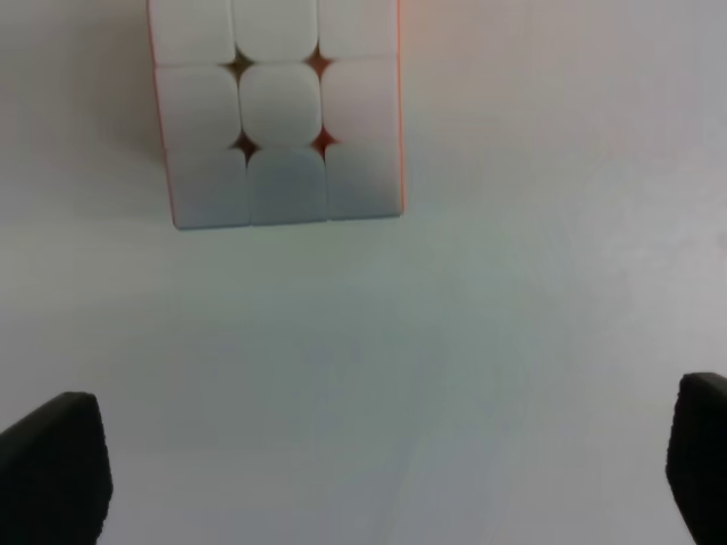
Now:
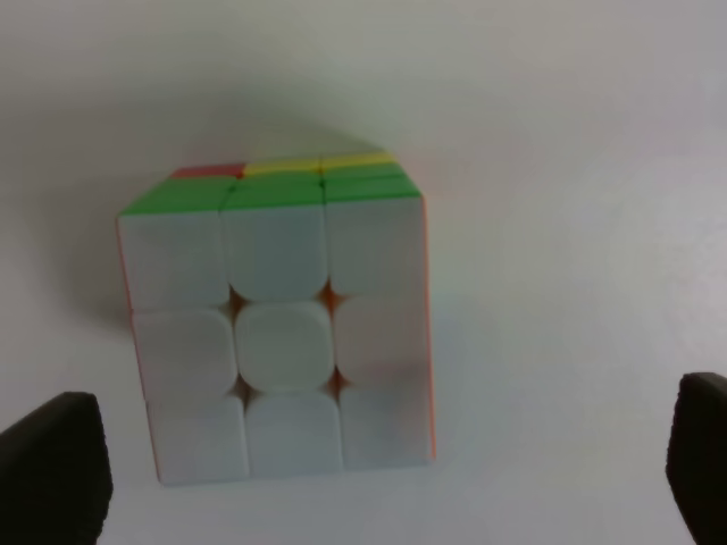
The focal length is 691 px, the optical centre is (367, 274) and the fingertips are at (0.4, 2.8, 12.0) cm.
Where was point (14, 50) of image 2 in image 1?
out of view
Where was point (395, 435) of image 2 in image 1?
[370, 187]
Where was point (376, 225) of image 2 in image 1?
out of view
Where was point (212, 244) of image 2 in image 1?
[223, 8]
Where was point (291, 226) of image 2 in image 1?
out of view
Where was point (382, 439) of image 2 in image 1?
[359, 191]
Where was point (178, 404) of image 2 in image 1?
[193, 154]
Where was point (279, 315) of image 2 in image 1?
[276, 75]
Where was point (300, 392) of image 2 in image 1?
[292, 147]
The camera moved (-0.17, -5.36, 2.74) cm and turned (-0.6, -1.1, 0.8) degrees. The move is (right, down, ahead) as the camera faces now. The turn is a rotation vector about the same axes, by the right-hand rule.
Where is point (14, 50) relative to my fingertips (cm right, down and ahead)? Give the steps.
Same point in image 1: out of view, so can't triangulate
Depth by eye ~ 16.4 cm
Right of the camera = (x - centre x) * depth / focal length = (14 - 367) * 16.4 / 691 = -8.4 cm
Down from the camera = (y - centre y) * depth / focal length = (50 - 274) * 16.4 / 691 = -5.3 cm
Offset = (right, down, depth) - fingertips = (-8.4, -5.3, 16.4) - (0.4, 2.8, 12.0) = (-8.8, -8.1, 4.4) cm
If I closed now, would that point be between the fingertips? no
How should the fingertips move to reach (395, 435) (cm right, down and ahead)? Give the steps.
Same point in image 1: (370, 187)
Lens distortion: small
Without the rotation = (370, 187) rotated by (0.6, 1.1, -0.8) degrees = (382, 179)
Disparity in y = 179 - 435 = -256 px
Pixels from centre = 179 - 274 = -95 px
Depth = (focal length * move down - pixels from centre * move ahead) / disparity = (691 * (-5.36) - (-95) * 2.74) / (-256) = (-3703.76 - (-260.3)) / (-256) = -3443.46 / (-256) = 13.5 cm
Right of the camera = (x - centre x) * depth / focal length = (395 - 367) * 13.5 / 691 = 0.5 cm
Down from the camera = (y - centre y) * depth / focal length = (435 - 274) * 13.5 / 691 = 3.1 cm
Offset = (right, down, depth) - fingertips = (0.5, 3.1, 13.5) - (0.4, 2.8, 12.0) = (0.1, 0.3, 1.5) cm
If I closed now, would that point be between the fingertips? maybe
